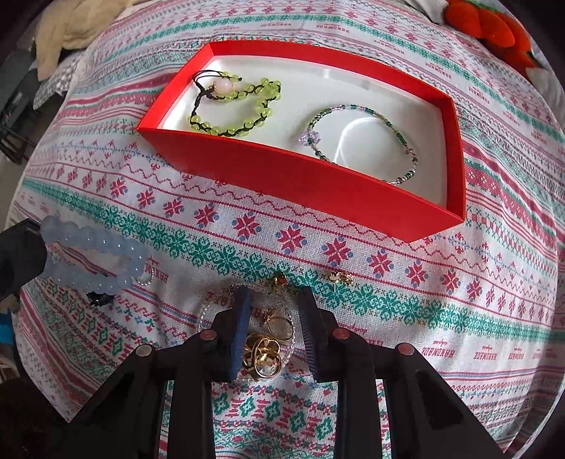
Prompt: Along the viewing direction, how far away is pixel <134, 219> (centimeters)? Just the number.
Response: 14.4

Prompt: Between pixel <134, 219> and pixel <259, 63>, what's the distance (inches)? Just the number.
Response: 6.0

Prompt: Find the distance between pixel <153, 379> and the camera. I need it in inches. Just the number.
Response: 2.1

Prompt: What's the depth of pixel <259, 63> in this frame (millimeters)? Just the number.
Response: 120

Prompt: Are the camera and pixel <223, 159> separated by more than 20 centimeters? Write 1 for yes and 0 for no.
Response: 0

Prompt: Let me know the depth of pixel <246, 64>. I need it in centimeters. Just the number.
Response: 12.1

